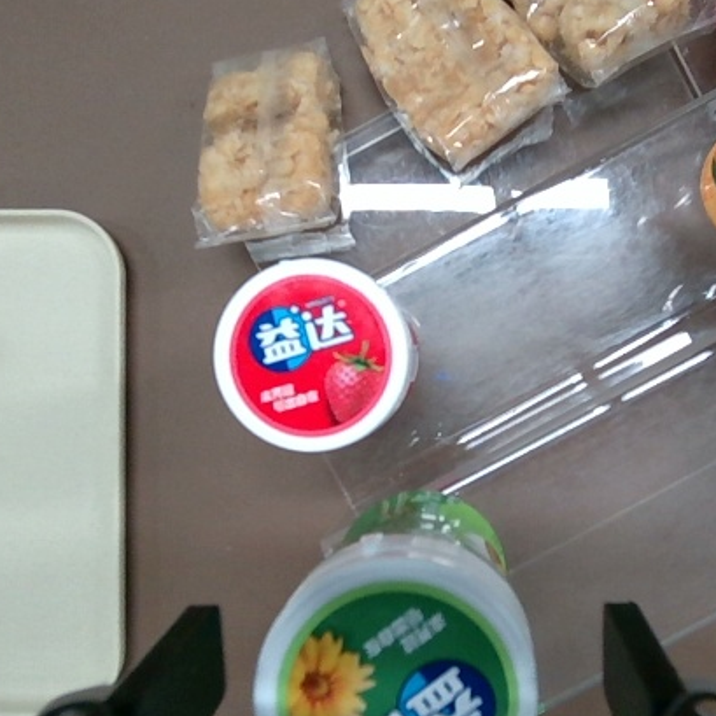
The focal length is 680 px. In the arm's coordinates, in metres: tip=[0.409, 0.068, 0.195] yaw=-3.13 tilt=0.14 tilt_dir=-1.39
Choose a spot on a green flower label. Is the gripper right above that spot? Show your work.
Green flower label: at (396, 681)
Spot straight below the gripper: (418, 612)
Gap right in the picture ≈ -0.001 m
Gap up in the picture ≈ -0.003 m
Picture right, in the arm's axes = (cos(yaw), sin(yaw)) = (cos(-3.13), sin(-3.13)) = (-1.000, -0.012)
Picture up, in the arm's axes = (-sin(yaw), cos(yaw)) = (0.012, -1.000)
Move = gap right × picture right + gap up × picture up = -0.001 × (-1.000, -0.012) + (-0.003) × (0.012, -1.000) = (0.001, 0.003) m
Goal = tip + move = (0.409, 0.068) + (0.001, 0.003) = (0.410, 0.071) m
Length of the move = √(0.001² + 0.003²) = 0.003 m
Lined up (within 0.02 m)? 0.003 < 0.02, so yes
